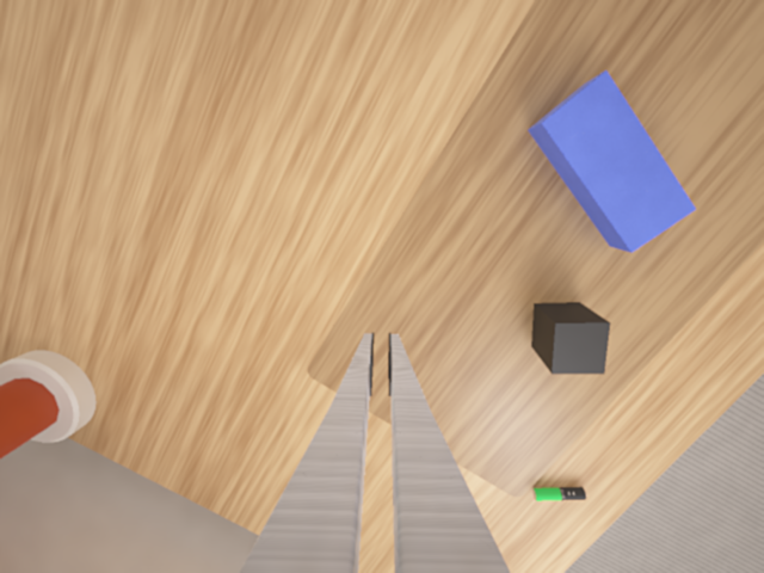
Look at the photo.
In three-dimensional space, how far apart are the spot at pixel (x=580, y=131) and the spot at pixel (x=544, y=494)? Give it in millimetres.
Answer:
306 mm
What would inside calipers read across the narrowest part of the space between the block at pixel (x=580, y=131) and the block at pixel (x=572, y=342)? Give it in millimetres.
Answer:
48 mm
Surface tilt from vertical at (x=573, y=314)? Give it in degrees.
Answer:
0°
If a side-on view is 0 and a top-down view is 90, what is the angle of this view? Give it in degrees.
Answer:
74°
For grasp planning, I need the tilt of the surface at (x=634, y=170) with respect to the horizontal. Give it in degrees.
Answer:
0°
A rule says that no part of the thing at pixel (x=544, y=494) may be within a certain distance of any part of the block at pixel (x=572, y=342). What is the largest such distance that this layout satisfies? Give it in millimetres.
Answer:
139 mm
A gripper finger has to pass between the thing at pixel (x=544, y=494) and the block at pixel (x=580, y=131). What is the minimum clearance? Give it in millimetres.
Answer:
221 mm
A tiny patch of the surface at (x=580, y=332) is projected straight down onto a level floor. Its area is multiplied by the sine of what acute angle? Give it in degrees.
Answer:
90°
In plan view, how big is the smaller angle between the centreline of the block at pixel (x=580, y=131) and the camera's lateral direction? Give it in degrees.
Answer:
50°
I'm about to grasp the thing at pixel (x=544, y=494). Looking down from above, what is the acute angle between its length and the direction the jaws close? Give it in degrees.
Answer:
8°
